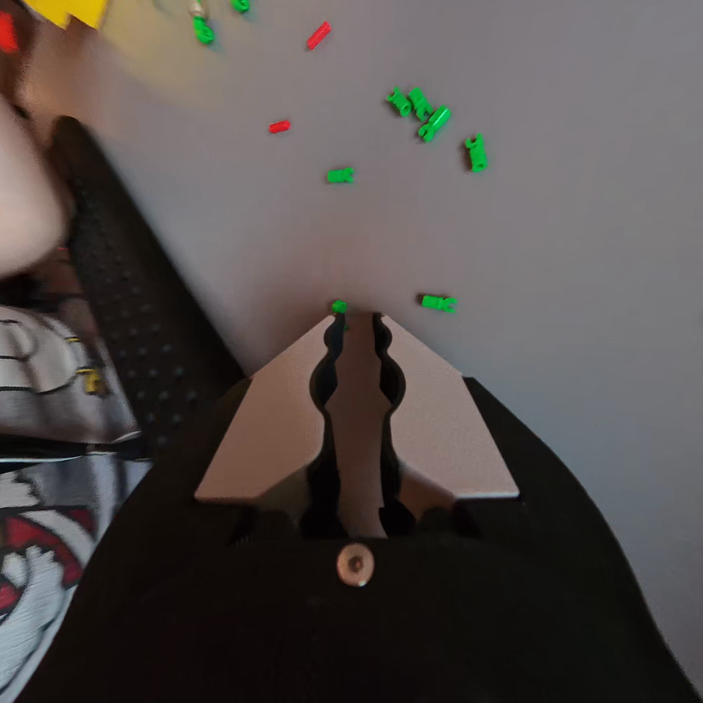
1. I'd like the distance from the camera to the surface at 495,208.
12.9 centimeters
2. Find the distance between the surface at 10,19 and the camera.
316.4 centimeters
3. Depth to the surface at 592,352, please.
11.1 centimeters
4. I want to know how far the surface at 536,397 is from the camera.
12.1 centimeters
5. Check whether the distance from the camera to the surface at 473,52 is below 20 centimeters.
Yes
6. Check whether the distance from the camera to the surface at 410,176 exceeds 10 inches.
No
